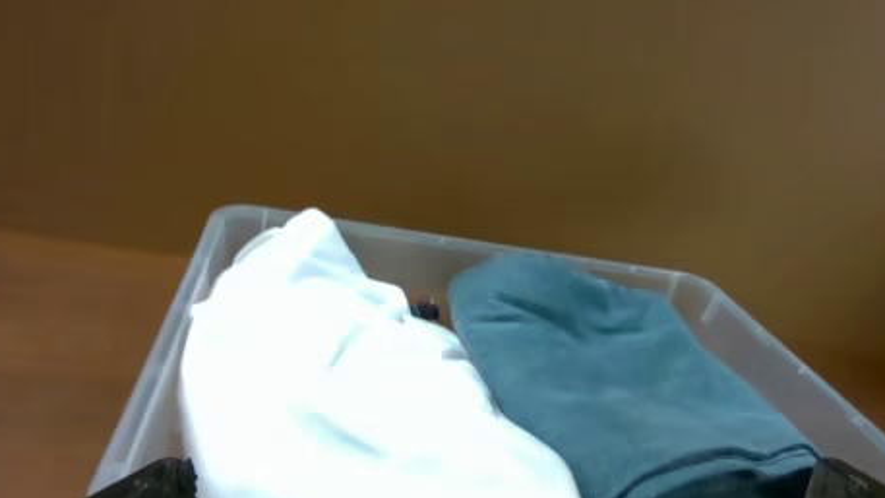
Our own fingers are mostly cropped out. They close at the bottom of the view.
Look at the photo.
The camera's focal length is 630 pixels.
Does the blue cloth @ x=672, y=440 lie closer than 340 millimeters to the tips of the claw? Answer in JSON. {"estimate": true}
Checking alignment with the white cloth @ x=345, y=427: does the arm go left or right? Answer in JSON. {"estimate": "left"}
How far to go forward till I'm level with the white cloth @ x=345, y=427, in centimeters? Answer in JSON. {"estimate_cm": 13.8}
